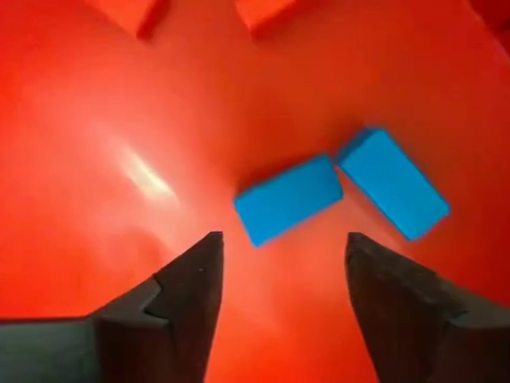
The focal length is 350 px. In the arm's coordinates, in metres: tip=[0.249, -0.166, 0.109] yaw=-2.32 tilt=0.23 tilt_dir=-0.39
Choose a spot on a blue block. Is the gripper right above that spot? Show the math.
Blue block: at (274, 205)
Spot straight below the gripper: (290, 198)
Error right in the image: about -0.009 m
Error up in the image: about -0.004 m
Image right, in the arm's axes = (cos(yaw), sin(yaw)) = (cos(-2.32), sin(-2.32)) = (-0.681, -0.732)
Image up, in the arm's axes = (-sin(yaw), cos(yaw)) = (0.732, -0.681)
Move = error right * image right + error up * image up = -0.009 * (-0.681, -0.732) + (-0.004) * (0.732, -0.681) = (0.003, 0.009) m
New position = tip + move = (0.249, -0.166) + (0.003, 0.009) = (0.252, -0.157) m
Length of the move = sqrt(0.003^2 + 0.009^2) = 0.009 m
Lined up (within 0.02 m)? 0.009 < 0.02, so yes
